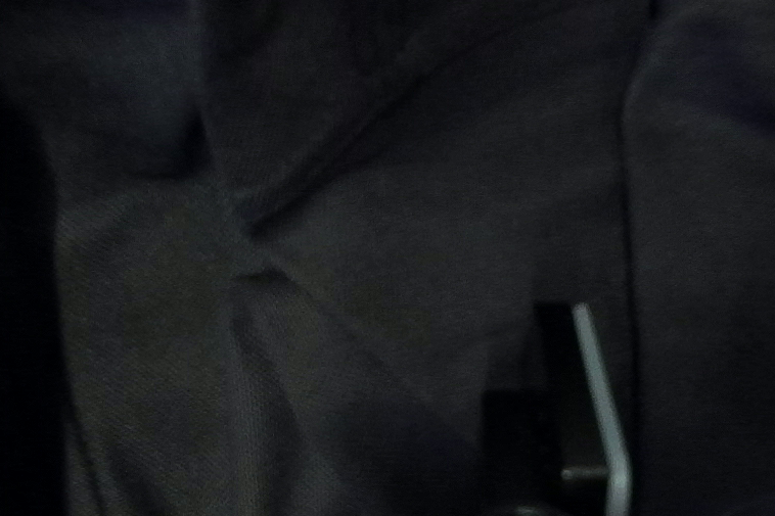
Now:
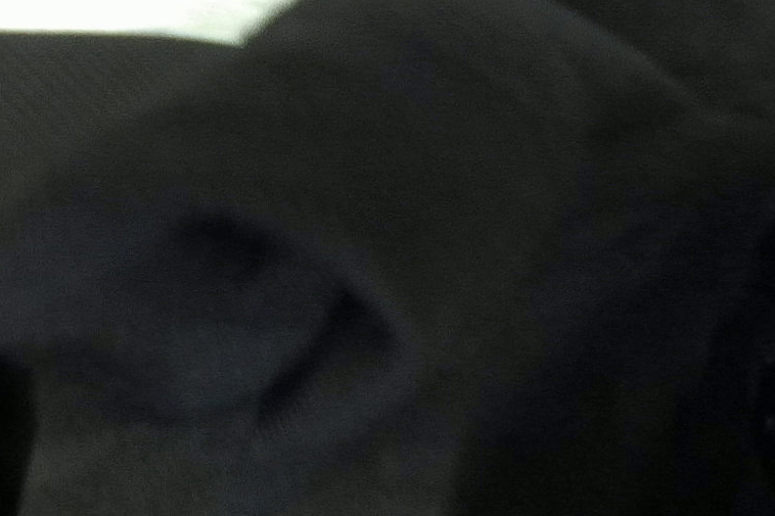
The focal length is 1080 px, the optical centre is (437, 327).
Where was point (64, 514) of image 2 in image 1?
[98, 274]
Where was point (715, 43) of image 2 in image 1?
out of view
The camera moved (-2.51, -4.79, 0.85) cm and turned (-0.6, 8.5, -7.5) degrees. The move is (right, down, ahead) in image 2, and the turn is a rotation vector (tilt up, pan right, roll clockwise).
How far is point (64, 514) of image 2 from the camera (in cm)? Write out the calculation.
Same point in image 1: (98, 274)
Lens distortion: small
Corrected for the turn = (98, 274) rotated by (0.6, -8.5, 7.5) degrees = (-76, 202)
Parallax in y = 202 − 514 = -312 px
Pixels from centre = 202 − 327 = -125 px
Depth = (focal length × move down − pixels from centre × move ahead) / parallax = (1080 × (-4.79) − (-125) × 0.85) / (-312) = (-5173.2 − (-106.25)) / (-312) = -5066.95 / (-312) = 16.2 cm
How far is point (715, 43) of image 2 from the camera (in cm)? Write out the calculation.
Same point in image 1: out of view, so can't triangulate
Depth ≈ 16.1 cm
